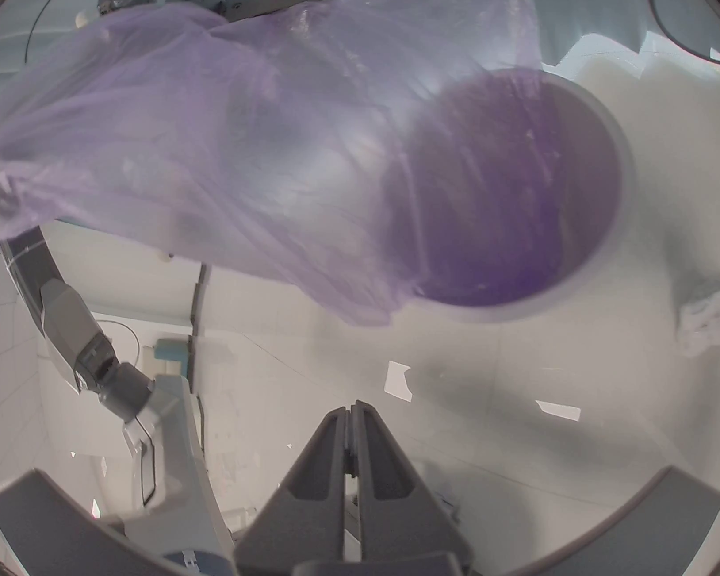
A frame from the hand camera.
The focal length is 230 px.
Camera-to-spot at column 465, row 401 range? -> 32.3 centimetres.
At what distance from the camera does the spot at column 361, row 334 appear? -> 52.9 centimetres.
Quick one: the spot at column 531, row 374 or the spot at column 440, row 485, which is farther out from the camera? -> The spot at column 440, row 485.
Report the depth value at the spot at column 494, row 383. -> 29.9 centimetres.
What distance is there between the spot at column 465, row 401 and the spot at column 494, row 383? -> 5.6 centimetres.
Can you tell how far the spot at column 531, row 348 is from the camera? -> 27.2 centimetres.
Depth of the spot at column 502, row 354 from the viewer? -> 30.1 centimetres.
